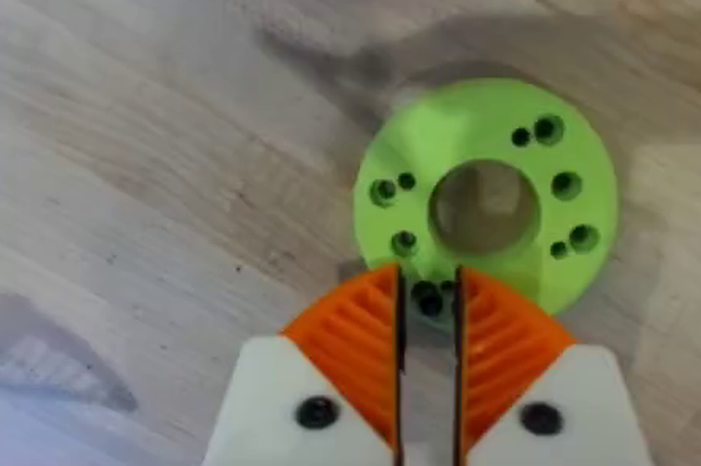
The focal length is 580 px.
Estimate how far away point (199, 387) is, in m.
0.242
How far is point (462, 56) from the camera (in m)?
0.206
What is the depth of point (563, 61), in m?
0.204
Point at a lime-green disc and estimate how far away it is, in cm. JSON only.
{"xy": [500, 121], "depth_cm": 19.2}
